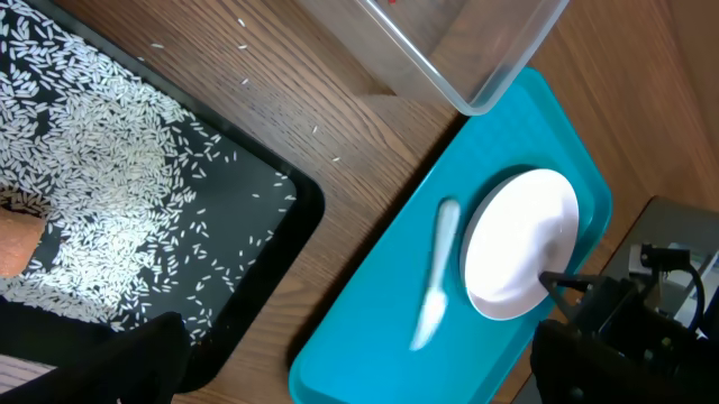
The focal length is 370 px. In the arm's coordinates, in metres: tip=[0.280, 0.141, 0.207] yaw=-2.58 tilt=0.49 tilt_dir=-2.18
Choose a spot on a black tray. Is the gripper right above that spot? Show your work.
Black tray: pixel (51, 338)
Where the gripper would land: (235, 178)
Gap right in the picture ≈ -0.127 m
Gap up in the picture ≈ -0.093 m
Picture right, in the arm's axes = (cos(yaw), sin(yaw)) = (cos(-2.58), sin(-2.58)) = (-0.846, -0.533)
Picture up, in the arm's axes = (-sin(yaw), cos(yaw)) = (0.533, -0.846)
Move = gap right * picture right + gap up * picture up = -0.127 * (-0.846, -0.533) + (-0.093) * (0.533, -0.846) = (0.058, 0.146) m
Goal = tip + move = (0.280, 0.141) + (0.058, 0.146) = (0.338, 0.287) m
Length of the move = sqrt(0.058^2 + 0.146^2) = 0.157 m
Lined up (within 0.02 m)? 0.157 >= 0.02, so no
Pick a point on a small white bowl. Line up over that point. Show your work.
Small white bowl: pixel (520, 236)
Where the gripper would land: (235, 178)
Gap right in the picture ≈ 0.317 m
Gap up in the picture ≈ -0.095 m
Picture right, in the arm's axes = (cos(yaw), sin(yaw)) = (cos(-2.58), sin(-2.58)) = (-0.846, -0.533)
Picture up, in the arm's axes = (-sin(yaw), cos(yaw)) = (0.533, -0.846)
Move = gap right * picture right + gap up * picture up = 0.317 * (-0.846, -0.533) + (-0.095) * (0.533, -0.846) = (-0.319, -0.089) m
Goal = tip + move = (0.280, 0.141) + (-0.319, -0.089) = (-0.039, 0.052) m
Length of the move = sqrt((-0.319)^2 + (-0.089)^2) = 0.331 m
Lined up to begin with (within 0.02 m)? 0.331 >= 0.02, so no
